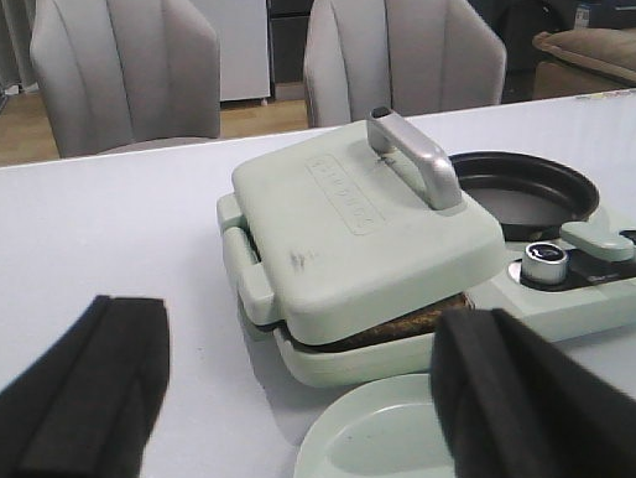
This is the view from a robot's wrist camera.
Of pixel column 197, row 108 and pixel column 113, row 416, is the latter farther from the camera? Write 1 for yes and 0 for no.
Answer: 0
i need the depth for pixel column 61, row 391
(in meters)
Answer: 0.079 metres
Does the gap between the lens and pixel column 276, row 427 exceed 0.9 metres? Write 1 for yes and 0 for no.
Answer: 0
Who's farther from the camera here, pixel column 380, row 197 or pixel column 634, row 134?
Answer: Pixel column 634, row 134
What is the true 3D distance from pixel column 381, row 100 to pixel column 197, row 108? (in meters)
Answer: 0.562 metres
